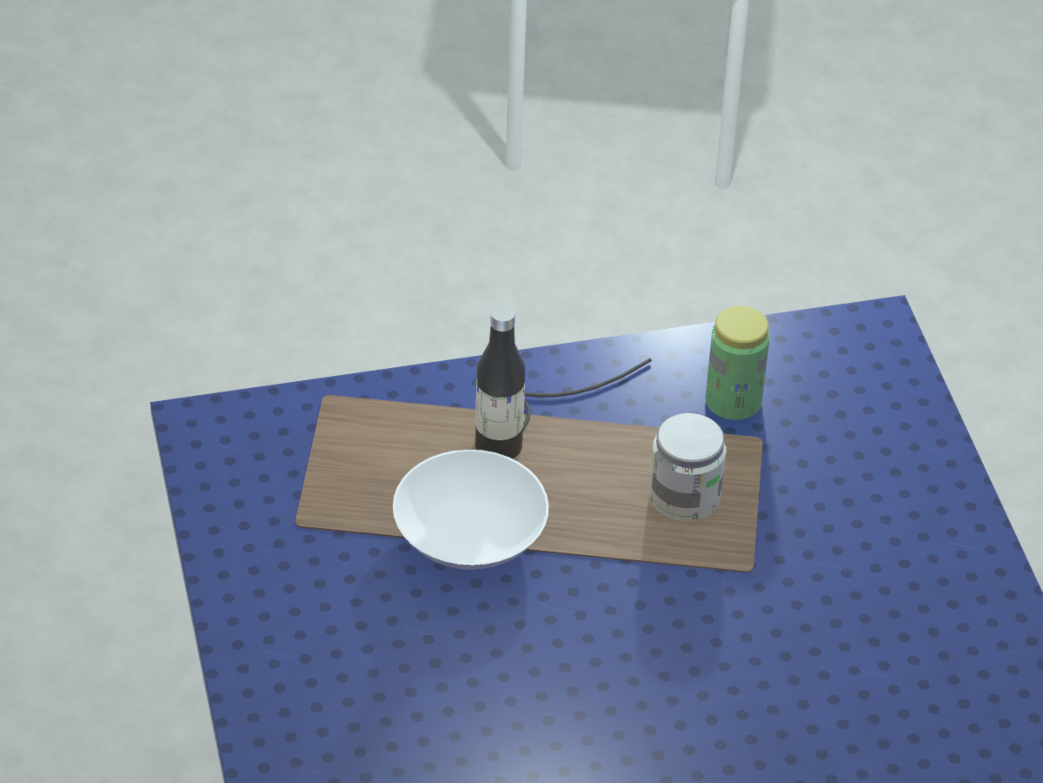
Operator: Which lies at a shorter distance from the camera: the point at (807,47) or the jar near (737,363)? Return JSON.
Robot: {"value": "jar near (737,363)"}
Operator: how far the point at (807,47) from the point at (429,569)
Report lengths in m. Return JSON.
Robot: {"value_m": 2.29}
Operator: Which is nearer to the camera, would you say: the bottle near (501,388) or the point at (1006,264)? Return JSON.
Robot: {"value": "bottle near (501,388)"}
